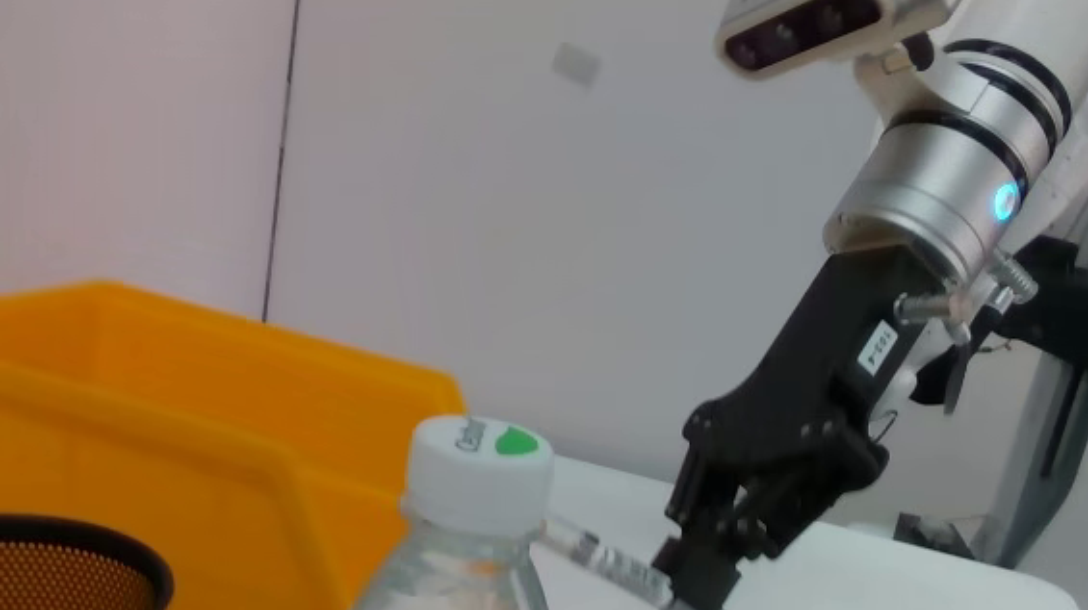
Please work out how wide the bottle cap is.
[A] 3.0 cm [B] 1.9 cm
-> [A] 3.0 cm
Camera distance of the pen holder?
[A] 51.7 cm [B] 35.1 cm
-> [B] 35.1 cm
